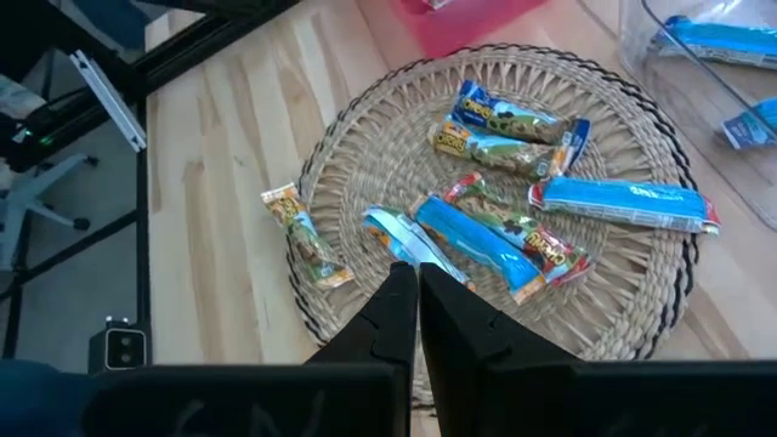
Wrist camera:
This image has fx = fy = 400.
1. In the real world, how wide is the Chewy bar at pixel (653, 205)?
3.3 cm
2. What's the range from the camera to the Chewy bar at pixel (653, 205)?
29.3 cm
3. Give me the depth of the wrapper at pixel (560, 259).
29.5 cm
